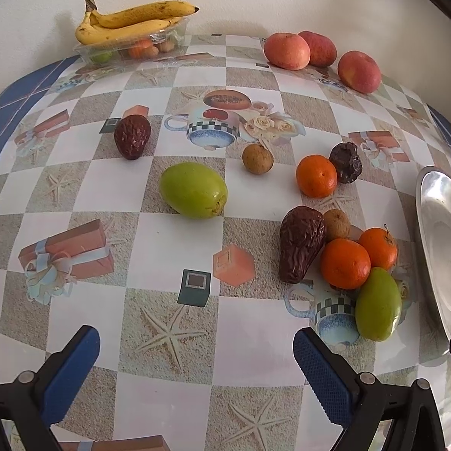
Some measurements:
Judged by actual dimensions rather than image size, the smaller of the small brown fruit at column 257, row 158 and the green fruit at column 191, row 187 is the small brown fruit.
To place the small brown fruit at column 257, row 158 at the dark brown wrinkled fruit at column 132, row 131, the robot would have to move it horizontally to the left in the image.
